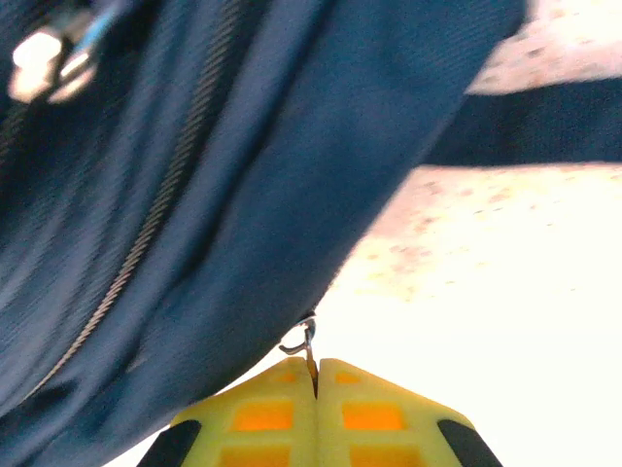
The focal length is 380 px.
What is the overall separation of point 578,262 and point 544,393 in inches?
1.81

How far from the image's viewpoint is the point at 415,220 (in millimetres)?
125

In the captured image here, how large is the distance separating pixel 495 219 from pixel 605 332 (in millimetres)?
52

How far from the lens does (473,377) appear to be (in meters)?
0.130

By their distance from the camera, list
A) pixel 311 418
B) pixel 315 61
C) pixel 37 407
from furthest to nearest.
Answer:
pixel 37 407 > pixel 315 61 > pixel 311 418

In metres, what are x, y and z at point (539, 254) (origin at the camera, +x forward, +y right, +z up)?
(0.121, 0.073, -0.005)

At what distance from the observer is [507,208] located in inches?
4.76

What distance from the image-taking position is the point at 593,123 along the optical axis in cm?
11.2

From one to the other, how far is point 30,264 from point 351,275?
96mm

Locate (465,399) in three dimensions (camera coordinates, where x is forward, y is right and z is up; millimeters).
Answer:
(131, 53, -56)

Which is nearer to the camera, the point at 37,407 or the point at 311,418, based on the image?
the point at 311,418

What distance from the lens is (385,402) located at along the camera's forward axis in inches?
2.75

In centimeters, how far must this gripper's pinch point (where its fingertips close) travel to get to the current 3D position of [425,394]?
5.9

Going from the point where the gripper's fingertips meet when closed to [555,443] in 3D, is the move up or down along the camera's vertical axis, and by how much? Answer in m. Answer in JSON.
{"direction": "down", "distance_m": 0.036}

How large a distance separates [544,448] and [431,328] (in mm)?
57

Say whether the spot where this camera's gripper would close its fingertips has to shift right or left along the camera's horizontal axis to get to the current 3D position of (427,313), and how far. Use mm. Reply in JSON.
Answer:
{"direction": "right", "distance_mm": 38}

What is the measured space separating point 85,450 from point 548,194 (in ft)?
0.534

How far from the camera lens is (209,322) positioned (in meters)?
0.096

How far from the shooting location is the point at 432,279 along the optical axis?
127mm

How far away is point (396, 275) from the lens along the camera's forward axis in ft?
0.422

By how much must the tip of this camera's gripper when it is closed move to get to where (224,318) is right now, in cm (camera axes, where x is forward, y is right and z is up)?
(0.3, -2.4, 1.4)

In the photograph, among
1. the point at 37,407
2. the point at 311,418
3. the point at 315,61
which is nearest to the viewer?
the point at 311,418

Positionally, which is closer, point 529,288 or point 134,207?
point 134,207

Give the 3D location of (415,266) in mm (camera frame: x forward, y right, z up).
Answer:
(127, 34, -10)

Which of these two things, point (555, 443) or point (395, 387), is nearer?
point (395, 387)

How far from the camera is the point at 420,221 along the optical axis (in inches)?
4.92

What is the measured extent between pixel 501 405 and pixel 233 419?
10.5 centimetres
